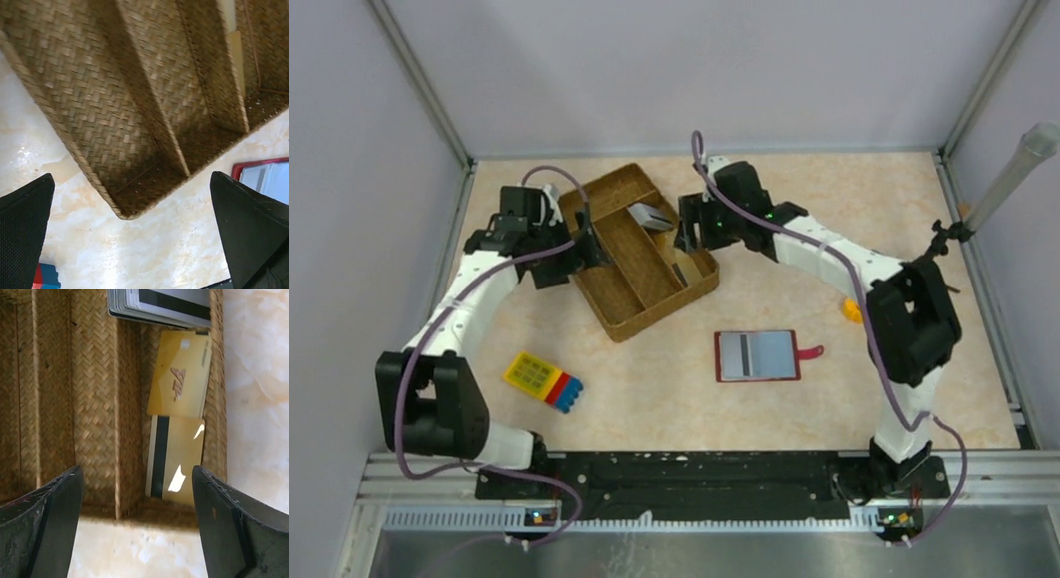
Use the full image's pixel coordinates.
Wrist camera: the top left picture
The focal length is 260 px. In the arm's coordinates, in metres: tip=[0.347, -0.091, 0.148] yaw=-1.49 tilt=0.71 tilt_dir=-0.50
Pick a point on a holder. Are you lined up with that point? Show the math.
Holder: at (274, 178)
Spot straight below the gripper: (78, 129)
Gap right in the image: about 0.310 m
Gap up in the image: about -0.109 m
Image right, in the arm's axes = (cos(yaw), sin(yaw)) = (cos(-1.49), sin(-1.49)) = (0.081, -0.997)
Image up, in the arm's axes = (-sin(yaw), cos(yaw)) = (0.997, 0.081)
Move = gap right * image right + gap up * image up = 0.310 * (0.081, -0.997) + (-0.109) * (0.997, 0.081) = (-0.084, -0.318) m
Goal = tip + move = (0.347, -0.091) + (-0.084, -0.318) = (0.263, -0.409) m
Distance to move = sqrt((-0.084)^2 + (-0.318)^2) = 0.329 m
Lined up (within 0.02 m)? 0.329 >= 0.02, so no
